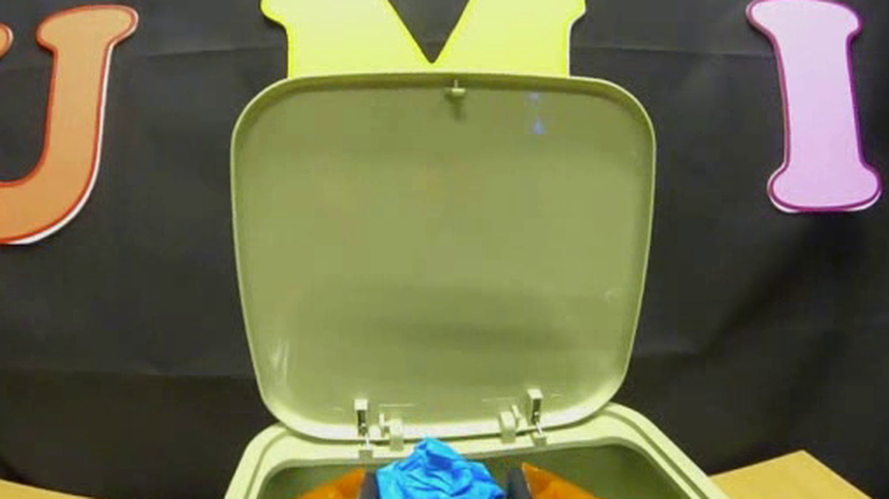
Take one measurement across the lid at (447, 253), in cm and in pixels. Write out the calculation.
Real size ≈ 19.3 cm
Endpoints: (235, 261), (647, 246)
Apparent size = √((647 − 235)² + (261 − 246)²) = 412 px
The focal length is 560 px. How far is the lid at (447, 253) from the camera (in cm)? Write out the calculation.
Depth = focal length × real size / apparent size = 560 × 19.3 / 412 = 26.2 cm
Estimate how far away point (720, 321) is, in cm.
62.1
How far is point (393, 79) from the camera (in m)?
0.225
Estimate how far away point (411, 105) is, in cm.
23.0
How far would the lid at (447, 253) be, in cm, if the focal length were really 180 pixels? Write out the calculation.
Depth = focal length × real size / apparent size = 180 × 19.3 / 412 = 8.4 cm
